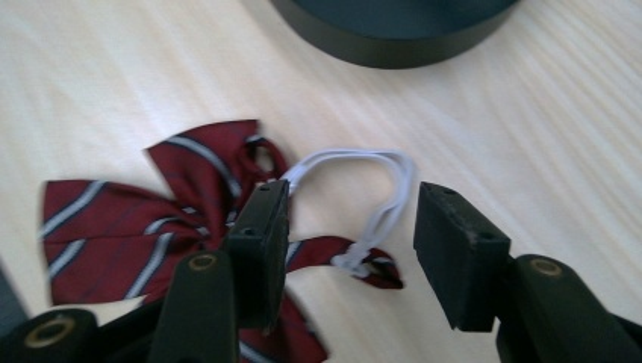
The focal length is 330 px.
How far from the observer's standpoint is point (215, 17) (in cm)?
17.8

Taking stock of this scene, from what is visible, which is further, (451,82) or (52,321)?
(451,82)

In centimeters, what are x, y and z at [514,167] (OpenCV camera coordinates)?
(9.6, -0.7, 16.3)

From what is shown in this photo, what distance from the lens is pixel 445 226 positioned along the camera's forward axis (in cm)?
8.2

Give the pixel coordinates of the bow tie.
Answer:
(144,220)

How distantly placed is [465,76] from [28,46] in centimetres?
23.8

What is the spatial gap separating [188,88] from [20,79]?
95mm

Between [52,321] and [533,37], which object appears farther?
[533,37]

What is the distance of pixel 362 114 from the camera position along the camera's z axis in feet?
0.56

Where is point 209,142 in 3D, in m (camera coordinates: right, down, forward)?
(-0.055, -0.019, 0.164)

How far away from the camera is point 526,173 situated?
0.533ft

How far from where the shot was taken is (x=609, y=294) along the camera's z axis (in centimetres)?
15.5

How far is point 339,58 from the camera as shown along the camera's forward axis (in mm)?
170

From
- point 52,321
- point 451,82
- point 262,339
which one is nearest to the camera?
point 52,321

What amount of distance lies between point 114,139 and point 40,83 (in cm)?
5.4

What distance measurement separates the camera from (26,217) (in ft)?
0.56

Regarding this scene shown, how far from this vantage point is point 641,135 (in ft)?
0.53

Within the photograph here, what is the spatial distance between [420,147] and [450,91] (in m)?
0.03
